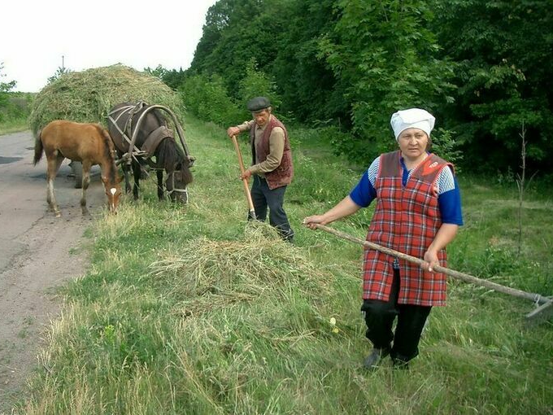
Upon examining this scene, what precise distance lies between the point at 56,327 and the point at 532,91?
11.7 meters

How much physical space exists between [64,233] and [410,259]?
589cm

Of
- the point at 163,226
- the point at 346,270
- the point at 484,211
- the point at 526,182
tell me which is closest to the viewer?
the point at 346,270

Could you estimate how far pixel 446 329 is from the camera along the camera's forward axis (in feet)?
13.9

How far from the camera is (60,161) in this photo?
942cm

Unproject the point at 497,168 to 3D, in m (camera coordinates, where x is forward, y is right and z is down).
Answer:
(13.52, 5.42, -0.97)

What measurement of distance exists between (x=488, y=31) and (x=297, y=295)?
10267mm

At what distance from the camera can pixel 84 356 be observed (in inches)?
146

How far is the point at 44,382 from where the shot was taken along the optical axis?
350cm

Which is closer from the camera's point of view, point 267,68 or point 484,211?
point 484,211

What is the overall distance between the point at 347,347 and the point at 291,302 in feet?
2.30

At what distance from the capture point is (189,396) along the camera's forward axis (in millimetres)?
3180

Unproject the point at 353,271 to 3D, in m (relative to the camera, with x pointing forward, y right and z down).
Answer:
(5.63, 0.79, 0.66)

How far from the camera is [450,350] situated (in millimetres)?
3854

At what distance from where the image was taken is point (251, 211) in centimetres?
648

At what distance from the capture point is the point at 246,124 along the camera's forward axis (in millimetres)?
6767

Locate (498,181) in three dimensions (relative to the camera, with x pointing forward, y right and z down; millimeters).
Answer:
(12854, 5186, -616)

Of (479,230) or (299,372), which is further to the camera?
(479,230)

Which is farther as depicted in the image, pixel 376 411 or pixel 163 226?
pixel 163 226

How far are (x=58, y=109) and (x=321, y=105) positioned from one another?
21359mm

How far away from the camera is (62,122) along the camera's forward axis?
9.05 meters

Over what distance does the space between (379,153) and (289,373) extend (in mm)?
5472

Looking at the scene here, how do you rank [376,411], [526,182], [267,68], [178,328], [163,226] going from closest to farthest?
[376,411] < [178,328] < [163,226] < [526,182] < [267,68]
